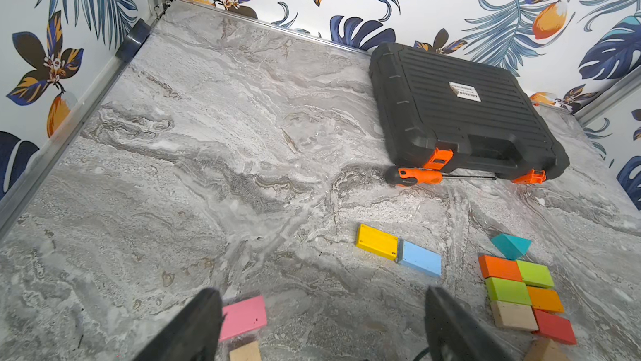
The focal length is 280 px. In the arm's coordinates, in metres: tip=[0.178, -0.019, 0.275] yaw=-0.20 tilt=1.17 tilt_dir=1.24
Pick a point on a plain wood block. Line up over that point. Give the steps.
Plain wood block: at (246, 358)
Going straight down, the gripper lands at: (252, 360)
Error right in the image ≈ -0.006 m
Error up in the image ≈ 0.002 m
Image right, in the arm's axes = (cos(yaw), sin(yaw)) = (cos(-0.20), sin(-0.20)) = (0.980, -0.199)
Image up, in the arm's axes = (-sin(yaw), cos(yaw)) = (0.199, 0.980)
Move = error right · image right + error up · image up = -0.006 · (0.980, -0.199) + 0.002 · (0.199, 0.980) = (-0.005, 0.003) m
Goal = tip + move = (0.178, -0.019) + (-0.005, 0.003) = (0.173, -0.016) m
Length of the move = √((-0.005)² + 0.003²) = 0.006 m
Lined up to begin with (within 0.02 m)? 0.006 < 0.02, so yes
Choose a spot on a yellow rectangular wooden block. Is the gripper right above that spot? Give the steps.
Yellow rectangular wooden block: at (375, 240)
Going straight down, the gripper lands at: (252, 360)
Error right in the image ≈ 0.153 m
Error up in the image ≈ 0.133 m
Image right, in the arm's axes = (cos(yaw), sin(yaw)) = (cos(-0.20), sin(-0.20)) = (0.980, -0.199)
Image up, in the arm's axes = (-sin(yaw), cos(yaw)) = (0.199, 0.980)
Move = error right · image right + error up · image up = 0.153 · (0.980, -0.199) + 0.133 · (0.199, 0.980) = (0.176, 0.100) m
Goal = tip + move = (0.178, -0.019) + (0.176, 0.100) = (0.354, 0.081) m
Length of the move = √(0.176² + 0.100²) = 0.202 m
Lined up (within 0.02 m)? 0.202 ≥ 0.02, so no
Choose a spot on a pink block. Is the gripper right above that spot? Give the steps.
Pink block: at (246, 314)
Going straight down, the gripper lands at: (252, 360)
Error right in the image ≈ -0.014 m
Error up in the image ≈ 0.038 m
Image right, in the arm's axes = (cos(yaw), sin(yaw)) = (cos(-0.20), sin(-0.20)) = (0.980, -0.199)
Image up, in the arm's axes = (-sin(yaw), cos(yaw)) = (0.199, 0.980)
Move = error right · image right + error up · image up = -0.014 · (0.980, -0.199) + 0.038 · (0.199, 0.980) = (-0.006, 0.040) m
Goal = tip + move = (0.178, -0.019) + (-0.006, 0.040) = (0.172, 0.021) m
Length of the move = √((-0.006)² + 0.040²) = 0.040 m
Lined up (within 0.02 m)? 0.040 ≥ 0.02, so no
